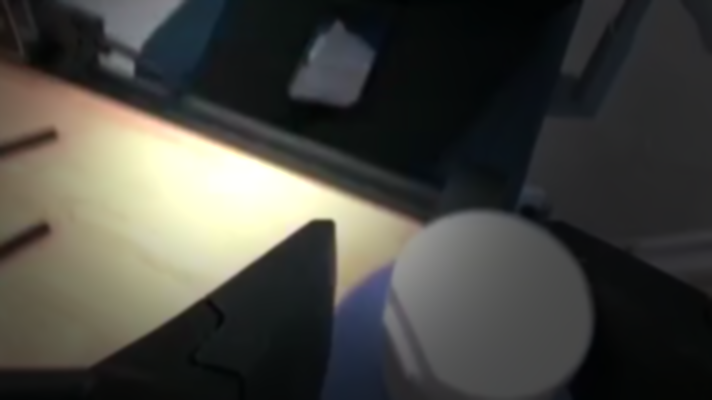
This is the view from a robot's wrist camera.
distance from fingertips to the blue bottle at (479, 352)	3.5cm
